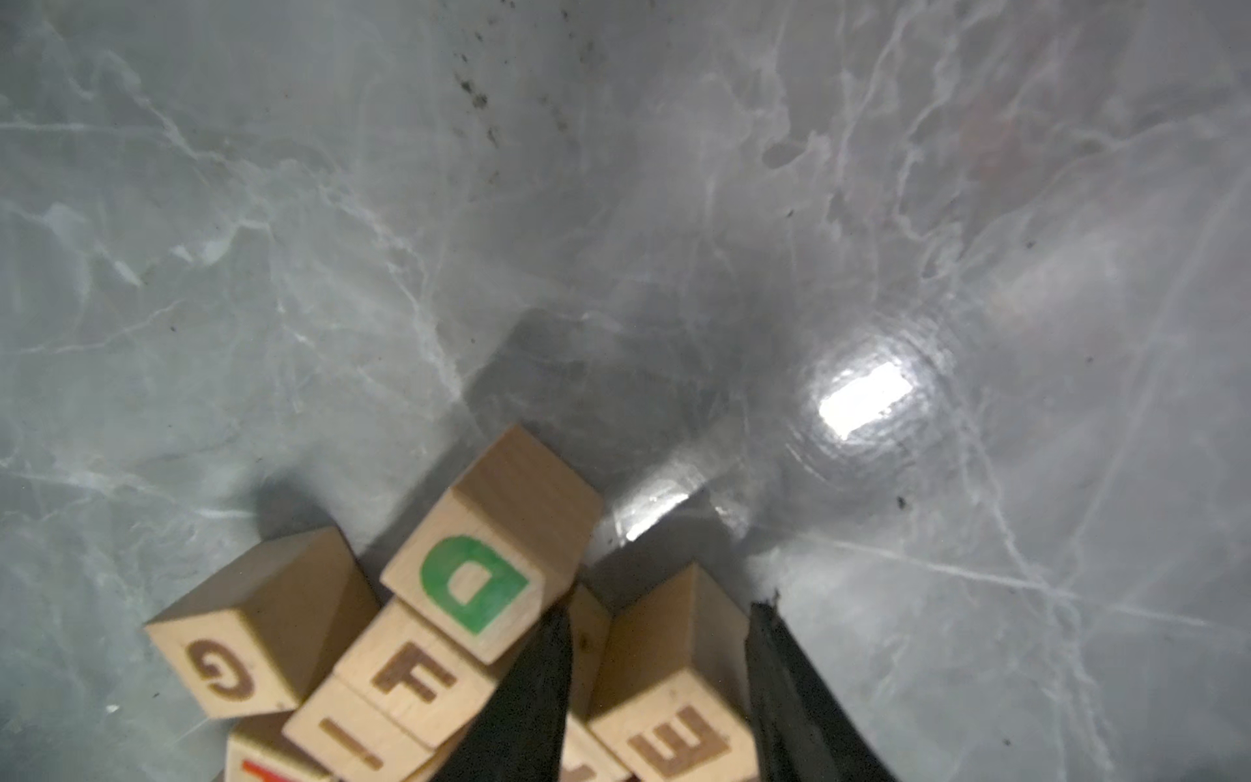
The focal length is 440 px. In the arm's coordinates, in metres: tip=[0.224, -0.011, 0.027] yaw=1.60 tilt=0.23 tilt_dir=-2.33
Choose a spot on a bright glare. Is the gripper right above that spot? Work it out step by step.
Bright glare: at (857, 403)
Where the gripper would land: (659, 563)
Offset right in the picture ≈ 0.042 m
Offset up in the picture ≈ 0.045 m
Picture right, in the arm's axes = (cos(yaw), sin(yaw)) = (cos(1.60), sin(1.60)) = (-0.029, 1.000)
Picture up, in the arm's axes = (-sin(yaw), cos(yaw)) = (-1.000, -0.029)
Move = offset right · picture right + offset up · picture up = 0.042 · (-0.029, 1.000) + 0.045 · (-1.000, -0.029) = (-0.046, 0.041) m
Target = tip + move = (0.224, -0.011) + (-0.046, 0.041) = (0.178, 0.030) m
Length of the move = √((-0.046)² + 0.041²) = 0.062 m
Lined up (within 0.02 m)? 0.062 ≥ 0.02, so no
